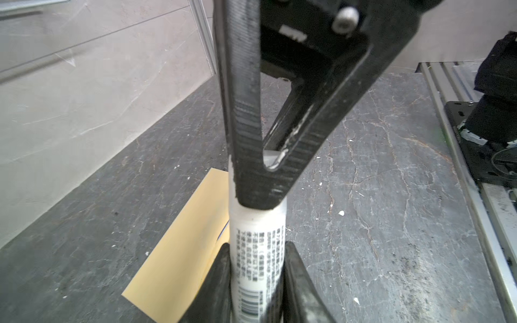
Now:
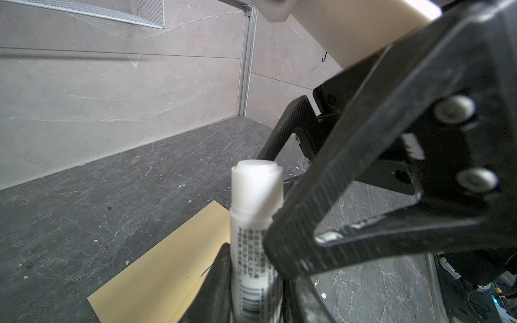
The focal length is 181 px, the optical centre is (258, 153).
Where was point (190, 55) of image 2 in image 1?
[129, 25]
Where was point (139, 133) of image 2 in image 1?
[119, 135]
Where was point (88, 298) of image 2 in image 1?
[123, 294]
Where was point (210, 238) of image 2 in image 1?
[217, 204]
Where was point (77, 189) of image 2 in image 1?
[81, 208]
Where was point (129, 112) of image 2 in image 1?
[97, 117]
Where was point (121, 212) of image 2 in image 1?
[127, 213]
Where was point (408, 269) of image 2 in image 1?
[427, 156]
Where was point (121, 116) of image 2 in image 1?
[91, 125]
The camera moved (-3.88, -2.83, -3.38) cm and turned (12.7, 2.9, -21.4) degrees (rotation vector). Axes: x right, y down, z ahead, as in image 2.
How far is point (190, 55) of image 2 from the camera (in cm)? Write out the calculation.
Match in image 1: (129, 25)
Lens distortion: small, but non-square pixels can throw off triangulation
Depth ≈ 58.8 cm
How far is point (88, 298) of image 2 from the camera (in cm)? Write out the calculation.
Match in image 1: (123, 294)
Lens distortion: small, but non-square pixels can throw off triangulation
Depth ≈ 22.9 cm
